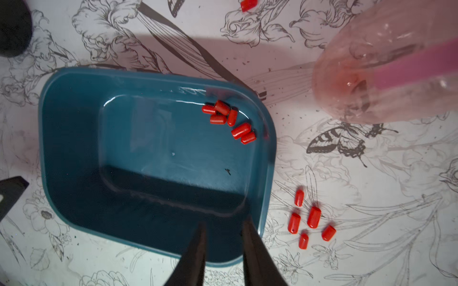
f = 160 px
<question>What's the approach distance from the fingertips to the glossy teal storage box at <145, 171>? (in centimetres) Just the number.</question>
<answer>12.2</answer>
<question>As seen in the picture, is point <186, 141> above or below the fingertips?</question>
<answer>above</answer>
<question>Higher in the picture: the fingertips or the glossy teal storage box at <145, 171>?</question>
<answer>the glossy teal storage box at <145, 171></answer>
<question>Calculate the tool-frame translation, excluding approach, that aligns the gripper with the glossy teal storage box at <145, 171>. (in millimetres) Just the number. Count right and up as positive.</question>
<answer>-114, -51</answer>
